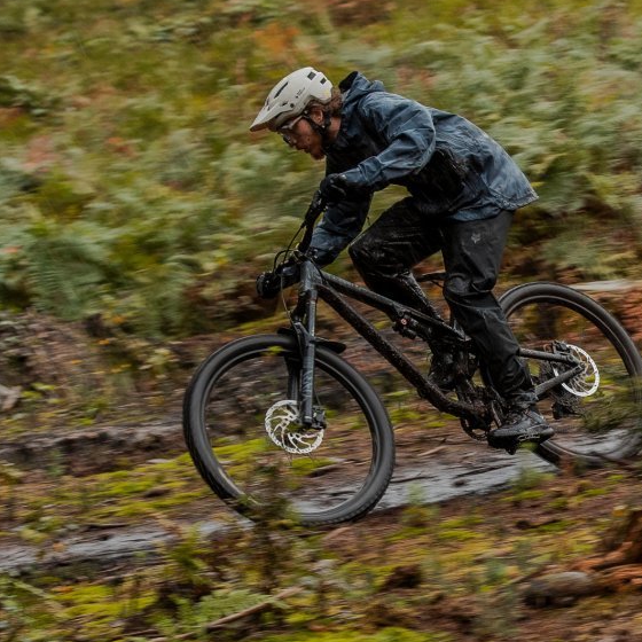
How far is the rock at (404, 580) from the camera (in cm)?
1015.6
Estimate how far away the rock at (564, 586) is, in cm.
951.6
